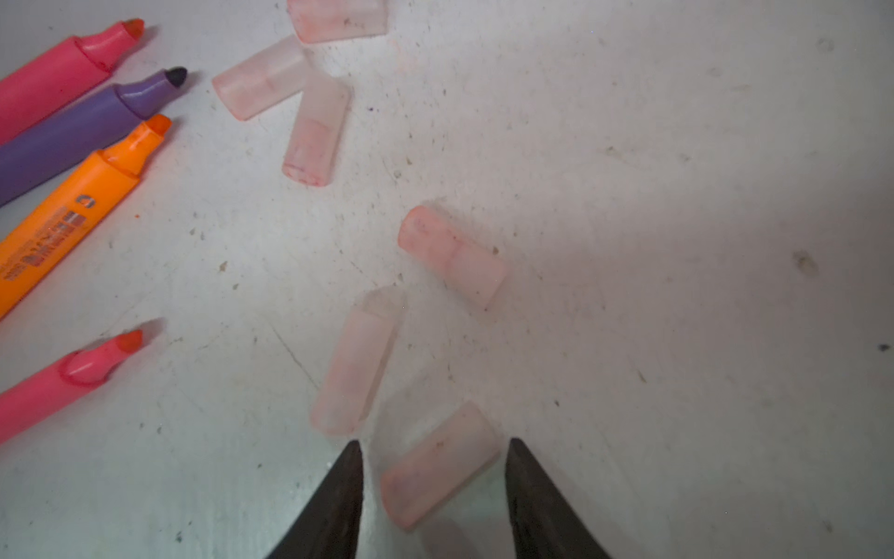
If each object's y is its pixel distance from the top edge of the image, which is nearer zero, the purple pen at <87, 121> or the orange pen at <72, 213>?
The purple pen.
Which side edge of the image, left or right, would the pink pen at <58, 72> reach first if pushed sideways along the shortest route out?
Left.
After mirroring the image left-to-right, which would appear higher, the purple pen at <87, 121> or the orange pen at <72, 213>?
The purple pen.
